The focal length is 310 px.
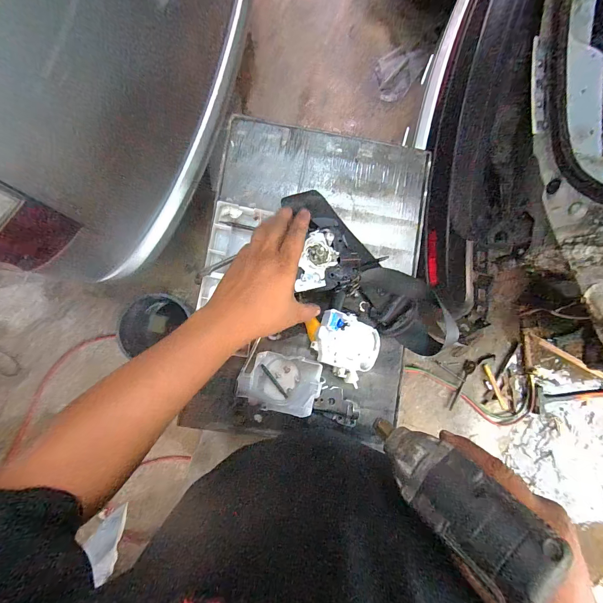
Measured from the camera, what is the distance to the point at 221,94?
1036mm

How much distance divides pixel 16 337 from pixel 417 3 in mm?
2282

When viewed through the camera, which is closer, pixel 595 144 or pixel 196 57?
pixel 595 144

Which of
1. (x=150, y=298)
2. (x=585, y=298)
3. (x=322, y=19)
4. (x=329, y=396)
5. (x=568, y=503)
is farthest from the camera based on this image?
(x=322, y=19)

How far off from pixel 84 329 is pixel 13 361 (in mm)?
302

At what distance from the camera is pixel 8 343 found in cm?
126.3

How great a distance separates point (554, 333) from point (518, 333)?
0.148 metres

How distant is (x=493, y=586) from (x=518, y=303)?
59.75 inches

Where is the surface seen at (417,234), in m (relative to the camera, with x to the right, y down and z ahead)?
(0.187, -0.108, 0.502)

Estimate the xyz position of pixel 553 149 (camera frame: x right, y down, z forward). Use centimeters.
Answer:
(60.0, -36.3, 74.2)

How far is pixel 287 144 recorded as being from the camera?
1.632 ft

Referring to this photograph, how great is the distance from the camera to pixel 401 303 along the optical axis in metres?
0.475

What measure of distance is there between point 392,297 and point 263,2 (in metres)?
1.898

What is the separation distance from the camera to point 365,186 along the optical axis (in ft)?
1.651

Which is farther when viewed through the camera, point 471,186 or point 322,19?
point 322,19

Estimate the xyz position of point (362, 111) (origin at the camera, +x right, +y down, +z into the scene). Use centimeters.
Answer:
(29.6, -92.4, 151.4)

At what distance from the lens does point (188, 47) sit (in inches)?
32.27

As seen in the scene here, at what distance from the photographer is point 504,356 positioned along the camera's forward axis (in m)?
1.445

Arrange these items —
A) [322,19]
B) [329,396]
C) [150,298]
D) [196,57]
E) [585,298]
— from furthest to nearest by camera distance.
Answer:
[322,19] → [150,298] → [196,57] → [585,298] → [329,396]

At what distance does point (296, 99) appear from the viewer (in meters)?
1.525

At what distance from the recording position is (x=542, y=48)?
2.560ft

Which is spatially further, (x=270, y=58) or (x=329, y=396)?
(x=270, y=58)

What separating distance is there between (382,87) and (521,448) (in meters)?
1.815
